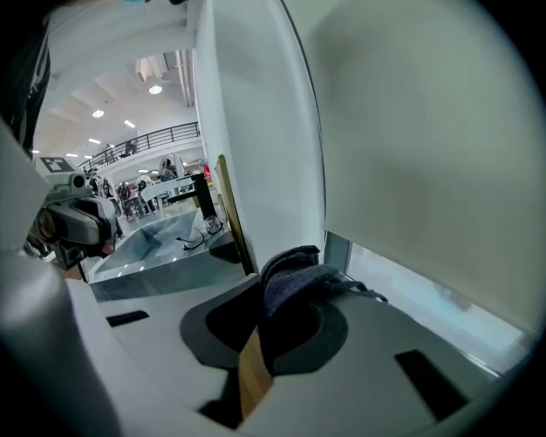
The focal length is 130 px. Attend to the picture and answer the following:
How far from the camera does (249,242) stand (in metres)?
0.331

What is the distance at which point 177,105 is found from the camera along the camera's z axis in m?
4.335

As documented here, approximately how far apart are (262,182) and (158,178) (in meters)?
2.061

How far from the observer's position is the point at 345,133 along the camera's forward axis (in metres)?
0.223

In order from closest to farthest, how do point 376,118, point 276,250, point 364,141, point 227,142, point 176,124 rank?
point 376,118 < point 364,141 < point 227,142 < point 276,250 < point 176,124

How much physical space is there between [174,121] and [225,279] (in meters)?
8.128

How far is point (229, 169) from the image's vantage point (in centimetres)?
28.4

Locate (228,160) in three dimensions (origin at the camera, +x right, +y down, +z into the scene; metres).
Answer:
(-0.098, -0.129, 0.270)

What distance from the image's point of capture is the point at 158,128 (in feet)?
13.613

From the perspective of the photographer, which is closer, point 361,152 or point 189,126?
point 361,152

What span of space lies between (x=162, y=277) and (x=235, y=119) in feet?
1.243

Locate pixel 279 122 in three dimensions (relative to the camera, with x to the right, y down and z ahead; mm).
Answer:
(17, -223, 263)

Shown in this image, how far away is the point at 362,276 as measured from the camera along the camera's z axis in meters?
0.522

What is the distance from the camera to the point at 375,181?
208 millimetres

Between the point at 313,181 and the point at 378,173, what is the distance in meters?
0.174

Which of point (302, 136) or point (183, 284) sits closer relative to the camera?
point (183, 284)

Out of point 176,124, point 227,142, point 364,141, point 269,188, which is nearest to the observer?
point 364,141

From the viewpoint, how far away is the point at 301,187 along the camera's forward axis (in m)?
0.336

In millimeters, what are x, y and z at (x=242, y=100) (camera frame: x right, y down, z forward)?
(-63, -246, 213)

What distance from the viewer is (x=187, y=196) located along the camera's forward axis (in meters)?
0.416

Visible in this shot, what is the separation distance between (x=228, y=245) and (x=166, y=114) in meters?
8.219

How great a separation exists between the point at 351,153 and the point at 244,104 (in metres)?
0.246

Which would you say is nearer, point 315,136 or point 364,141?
point 364,141
